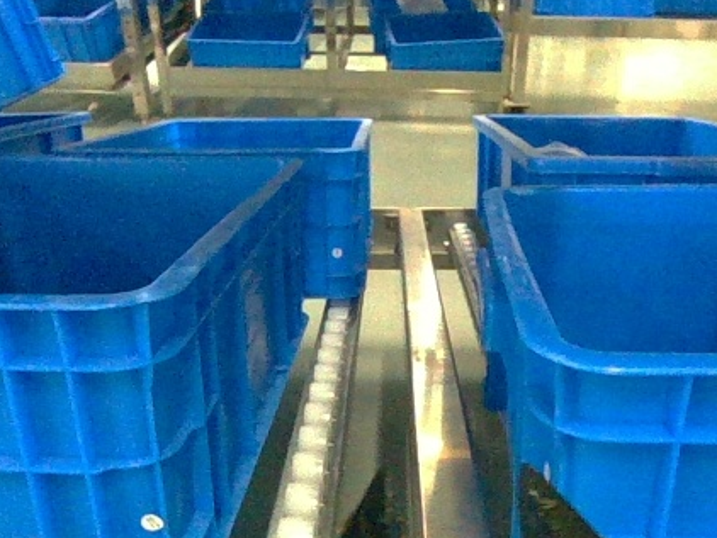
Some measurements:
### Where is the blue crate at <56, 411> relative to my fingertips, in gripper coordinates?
The hand-frame displacement from the fingertips to the blue crate at <56, 411> is 0.148 m left, 0.102 m down and 0.156 m forward.

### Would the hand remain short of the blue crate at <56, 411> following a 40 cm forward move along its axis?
No

